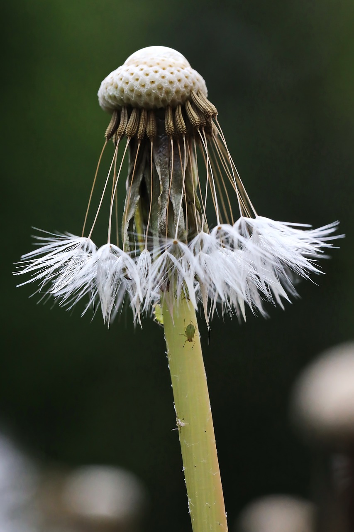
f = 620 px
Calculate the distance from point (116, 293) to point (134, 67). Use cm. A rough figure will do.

3cm

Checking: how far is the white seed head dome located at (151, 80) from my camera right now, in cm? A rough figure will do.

7cm

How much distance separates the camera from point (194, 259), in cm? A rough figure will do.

8cm

